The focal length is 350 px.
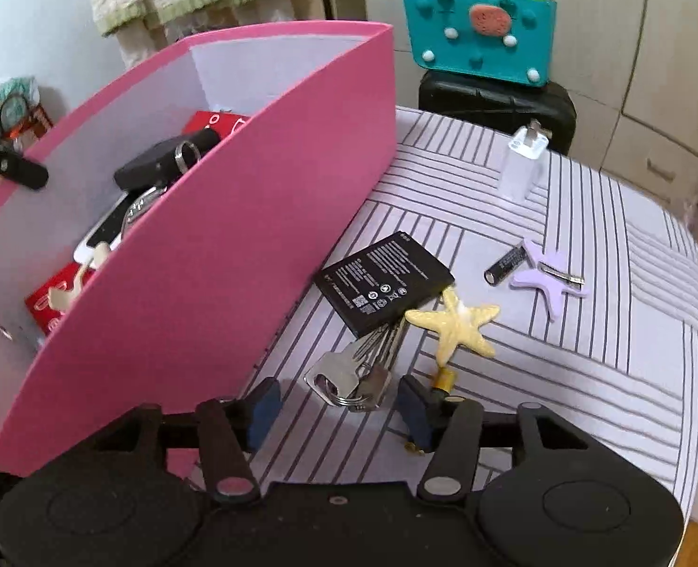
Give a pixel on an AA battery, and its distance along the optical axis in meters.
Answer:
(505,265), 0.199 meters

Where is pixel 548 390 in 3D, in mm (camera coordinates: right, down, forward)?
(106, 55, 157)

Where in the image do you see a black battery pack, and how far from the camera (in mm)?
(382, 281), 194 mm

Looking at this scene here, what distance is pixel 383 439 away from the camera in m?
0.154

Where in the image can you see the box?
(229,272)

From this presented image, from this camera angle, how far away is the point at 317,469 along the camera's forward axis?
147 millimetres

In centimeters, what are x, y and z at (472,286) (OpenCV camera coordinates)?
(7.3, 0.1, 19.9)

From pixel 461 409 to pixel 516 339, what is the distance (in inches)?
4.25

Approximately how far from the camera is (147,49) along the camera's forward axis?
69.2 cm

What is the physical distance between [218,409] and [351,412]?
0.294ft

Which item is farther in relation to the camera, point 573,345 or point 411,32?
point 411,32

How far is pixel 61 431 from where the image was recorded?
0.072 metres

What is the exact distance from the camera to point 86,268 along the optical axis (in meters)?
0.184

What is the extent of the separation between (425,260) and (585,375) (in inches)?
4.59

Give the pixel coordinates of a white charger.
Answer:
(524, 163)

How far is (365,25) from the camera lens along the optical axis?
189 millimetres

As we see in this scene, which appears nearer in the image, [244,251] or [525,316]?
[244,251]

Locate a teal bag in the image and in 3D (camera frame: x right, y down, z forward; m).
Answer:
[479,31], at (0.266, -0.512, 0.538)

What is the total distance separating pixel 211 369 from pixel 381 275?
0.105 metres

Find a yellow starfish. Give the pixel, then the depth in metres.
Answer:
[458, 324], 0.177 metres

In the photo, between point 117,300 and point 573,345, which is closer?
point 117,300

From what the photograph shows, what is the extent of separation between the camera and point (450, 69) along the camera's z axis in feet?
2.171

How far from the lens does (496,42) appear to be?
556 mm
